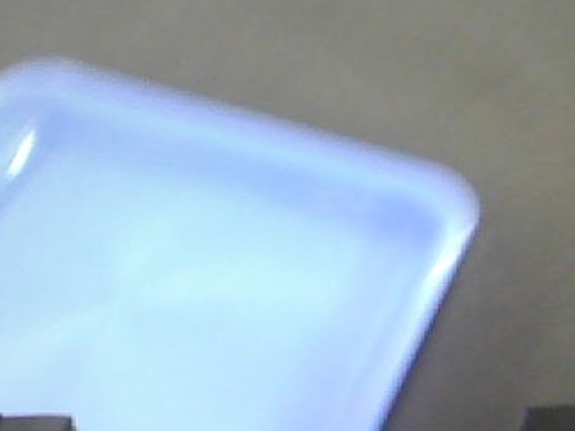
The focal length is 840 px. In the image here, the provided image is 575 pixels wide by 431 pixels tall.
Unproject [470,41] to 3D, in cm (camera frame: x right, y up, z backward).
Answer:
(11.7, 11.2, -54.0)

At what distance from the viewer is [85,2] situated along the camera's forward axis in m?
0.641

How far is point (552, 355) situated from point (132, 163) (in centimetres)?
27.4

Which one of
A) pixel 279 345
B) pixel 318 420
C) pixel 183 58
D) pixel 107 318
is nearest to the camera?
pixel 318 420

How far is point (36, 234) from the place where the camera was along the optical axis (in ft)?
1.641

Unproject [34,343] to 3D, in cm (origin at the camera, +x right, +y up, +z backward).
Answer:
(-13.7, -7.0, -45.2)

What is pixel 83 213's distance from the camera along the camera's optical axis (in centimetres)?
50.4

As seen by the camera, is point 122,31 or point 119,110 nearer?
point 119,110

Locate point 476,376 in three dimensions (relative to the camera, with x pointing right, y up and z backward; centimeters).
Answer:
(9.0, -7.7, -39.7)

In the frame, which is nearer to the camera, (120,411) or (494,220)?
(120,411)

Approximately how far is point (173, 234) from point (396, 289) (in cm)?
13.5

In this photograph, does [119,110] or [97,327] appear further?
[119,110]

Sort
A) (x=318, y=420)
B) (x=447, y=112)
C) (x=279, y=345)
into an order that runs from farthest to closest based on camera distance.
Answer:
(x=447, y=112)
(x=279, y=345)
(x=318, y=420)

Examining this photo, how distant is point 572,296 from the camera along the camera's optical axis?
417mm

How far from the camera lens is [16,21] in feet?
2.108

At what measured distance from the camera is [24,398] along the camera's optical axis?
0.433 metres

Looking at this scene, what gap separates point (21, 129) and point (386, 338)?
294 mm

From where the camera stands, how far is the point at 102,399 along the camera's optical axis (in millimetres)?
424

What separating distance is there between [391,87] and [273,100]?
75 millimetres

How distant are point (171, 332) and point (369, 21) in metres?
0.259

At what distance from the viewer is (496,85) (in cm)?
51.3

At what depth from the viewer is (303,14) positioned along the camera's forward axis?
584 millimetres

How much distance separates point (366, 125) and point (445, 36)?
92 mm
